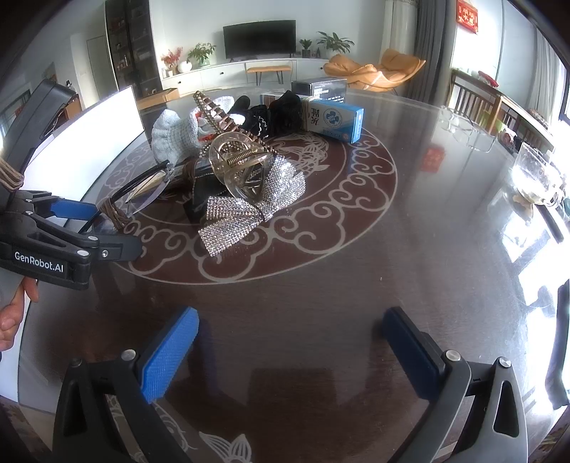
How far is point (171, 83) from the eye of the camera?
206.7 cm

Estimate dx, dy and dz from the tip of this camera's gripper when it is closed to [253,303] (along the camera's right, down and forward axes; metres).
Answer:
(-0.023, 0.000, 0.004)

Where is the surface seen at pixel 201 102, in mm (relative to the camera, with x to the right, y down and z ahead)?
(-71, -118, 143)

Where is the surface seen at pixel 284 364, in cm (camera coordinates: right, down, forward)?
(-0.2, 6.7, 11.1)

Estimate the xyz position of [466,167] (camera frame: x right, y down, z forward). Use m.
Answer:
(0.272, -0.120, 0.237)

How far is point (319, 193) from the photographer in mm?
192

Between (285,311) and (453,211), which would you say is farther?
(453,211)

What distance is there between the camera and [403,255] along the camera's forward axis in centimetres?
15.2

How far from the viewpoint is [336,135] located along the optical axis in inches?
9.79

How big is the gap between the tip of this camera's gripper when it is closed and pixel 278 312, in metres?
0.008

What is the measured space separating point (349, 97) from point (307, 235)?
1.347 ft

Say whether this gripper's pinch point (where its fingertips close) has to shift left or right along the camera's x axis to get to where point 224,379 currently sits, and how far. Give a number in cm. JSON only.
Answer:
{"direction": "left", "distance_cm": 3.7}

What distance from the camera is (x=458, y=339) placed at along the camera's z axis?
109 millimetres

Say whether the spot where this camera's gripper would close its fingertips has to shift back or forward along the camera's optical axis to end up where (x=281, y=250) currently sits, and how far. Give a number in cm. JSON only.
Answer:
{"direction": "forward", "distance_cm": 2.7}

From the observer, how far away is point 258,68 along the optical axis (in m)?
1.88

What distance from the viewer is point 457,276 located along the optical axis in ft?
0.45

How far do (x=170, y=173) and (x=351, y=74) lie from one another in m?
1.87

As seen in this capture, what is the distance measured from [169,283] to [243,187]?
8.6cm

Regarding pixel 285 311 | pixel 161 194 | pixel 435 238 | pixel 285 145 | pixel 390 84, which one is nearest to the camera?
pixel 285 311

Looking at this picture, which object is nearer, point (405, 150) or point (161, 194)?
point (161, 194)

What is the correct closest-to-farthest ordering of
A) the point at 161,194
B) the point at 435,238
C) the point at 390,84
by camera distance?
the point at 435,238 < the point at 161,194 < the point at 390,84

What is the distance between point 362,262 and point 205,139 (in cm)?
17.4

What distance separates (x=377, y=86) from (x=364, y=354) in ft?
6.69

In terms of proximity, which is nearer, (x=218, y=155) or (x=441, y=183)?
(x=218, y=155)

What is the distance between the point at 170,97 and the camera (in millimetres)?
2016

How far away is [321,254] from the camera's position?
154 mm

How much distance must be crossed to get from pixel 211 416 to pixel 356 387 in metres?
0.08
